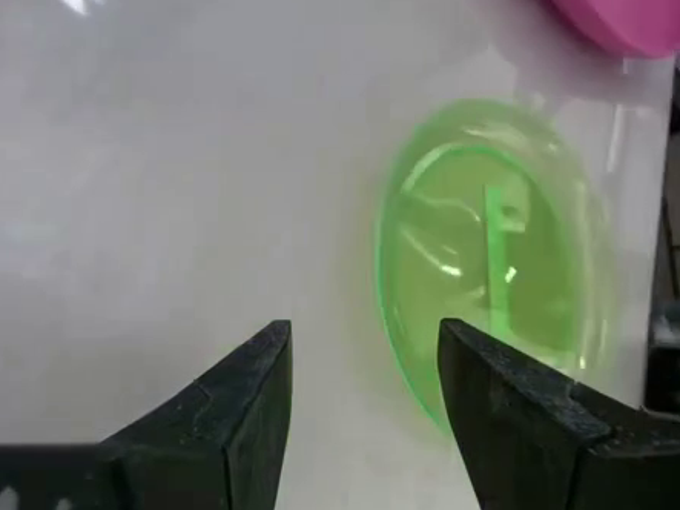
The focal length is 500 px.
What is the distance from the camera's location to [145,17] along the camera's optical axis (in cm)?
15.6

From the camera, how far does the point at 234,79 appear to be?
0.566 ft

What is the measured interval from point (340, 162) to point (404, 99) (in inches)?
1.88

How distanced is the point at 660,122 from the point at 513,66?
0.157 meters

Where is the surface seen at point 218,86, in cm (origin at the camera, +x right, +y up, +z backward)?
(-4.2, 5.8, -16.9)

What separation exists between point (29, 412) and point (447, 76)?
212 millimetres

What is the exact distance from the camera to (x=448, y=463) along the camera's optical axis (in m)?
0.212

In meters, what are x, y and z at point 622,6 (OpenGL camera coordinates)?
(0.182, 0.160, -0.326)

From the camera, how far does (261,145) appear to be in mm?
176

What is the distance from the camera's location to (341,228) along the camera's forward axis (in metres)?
0.192

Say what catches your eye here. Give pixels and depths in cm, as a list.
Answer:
- green plate (499,260): 24.1 cm

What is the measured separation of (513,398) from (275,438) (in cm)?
3.9

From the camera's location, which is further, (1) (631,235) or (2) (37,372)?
(1) (631,235)

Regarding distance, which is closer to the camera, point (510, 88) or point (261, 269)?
point (261, 269)

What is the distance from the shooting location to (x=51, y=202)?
13.7cm

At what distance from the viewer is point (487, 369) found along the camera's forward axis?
0.080 meters

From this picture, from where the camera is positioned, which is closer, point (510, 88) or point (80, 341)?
point (80, 341)

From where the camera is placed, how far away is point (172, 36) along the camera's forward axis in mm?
161
